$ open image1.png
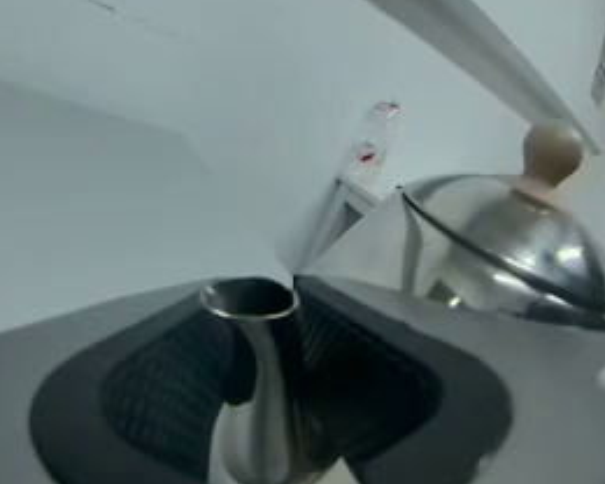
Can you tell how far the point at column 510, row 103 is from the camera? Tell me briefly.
That's 1554 mm.

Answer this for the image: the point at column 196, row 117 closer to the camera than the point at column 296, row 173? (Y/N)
Y.

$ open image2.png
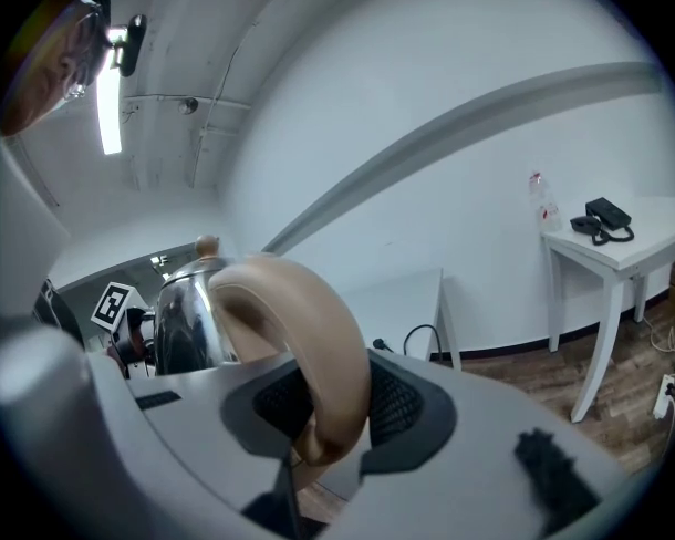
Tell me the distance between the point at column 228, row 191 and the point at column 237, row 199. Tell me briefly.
Around 364 mm.

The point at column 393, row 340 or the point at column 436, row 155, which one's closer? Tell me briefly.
Going with the point at column 393, row 340.

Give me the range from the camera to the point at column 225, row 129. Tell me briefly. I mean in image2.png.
Its depth is about 1465 mm.

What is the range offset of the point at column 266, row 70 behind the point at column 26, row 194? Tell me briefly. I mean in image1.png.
537 mm farther.

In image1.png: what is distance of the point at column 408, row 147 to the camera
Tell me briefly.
About 1317 mm from the camera.

